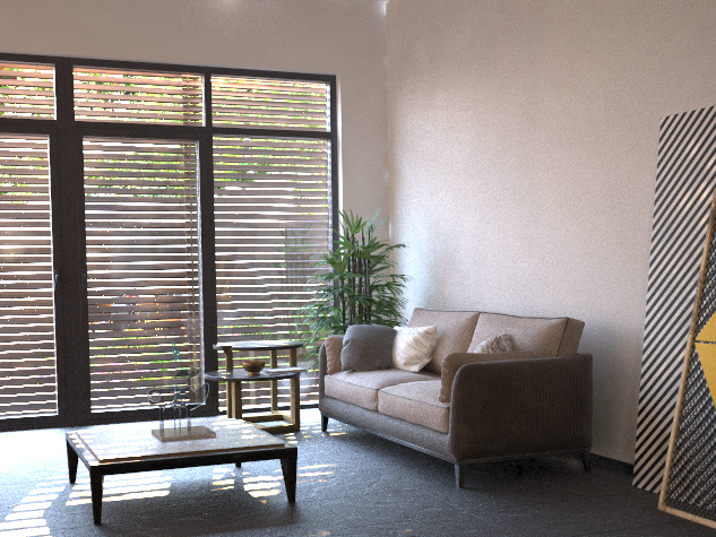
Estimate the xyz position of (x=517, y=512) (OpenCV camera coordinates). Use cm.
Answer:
(79, 121, 487)

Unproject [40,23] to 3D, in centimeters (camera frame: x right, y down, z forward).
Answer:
(-243, -187, 785)

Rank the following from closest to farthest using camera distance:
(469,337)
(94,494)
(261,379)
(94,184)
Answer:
(94,494), (469,337), (261,379), (94,184)

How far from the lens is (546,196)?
21.5 ft

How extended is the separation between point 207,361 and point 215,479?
2678mm

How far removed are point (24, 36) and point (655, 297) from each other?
5172 millimetres

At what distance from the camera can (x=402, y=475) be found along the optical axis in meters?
5.82

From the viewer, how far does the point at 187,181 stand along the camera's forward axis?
8437mm

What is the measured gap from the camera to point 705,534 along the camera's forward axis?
440cm

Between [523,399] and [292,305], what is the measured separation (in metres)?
3.58

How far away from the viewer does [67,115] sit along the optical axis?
8.02 meters

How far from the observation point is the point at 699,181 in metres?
5.15

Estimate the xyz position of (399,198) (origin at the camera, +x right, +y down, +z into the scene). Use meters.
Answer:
(0.36, -0.60, 8.71)

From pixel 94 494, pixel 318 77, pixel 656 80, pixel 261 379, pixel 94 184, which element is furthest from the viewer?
pixel 318 77

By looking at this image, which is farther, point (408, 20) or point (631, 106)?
point (408, 20)

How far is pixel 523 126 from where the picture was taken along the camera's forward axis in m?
6.83

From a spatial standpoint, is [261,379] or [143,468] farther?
[261,379]

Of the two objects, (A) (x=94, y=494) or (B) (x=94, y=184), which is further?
(B) (x=94, y=184)

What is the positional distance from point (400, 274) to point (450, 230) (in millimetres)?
1009

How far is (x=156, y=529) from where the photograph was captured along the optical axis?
470 centimetres

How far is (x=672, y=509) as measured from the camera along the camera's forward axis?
4772mm

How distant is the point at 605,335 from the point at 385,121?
3.63m

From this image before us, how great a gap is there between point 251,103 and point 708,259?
475 centimetres
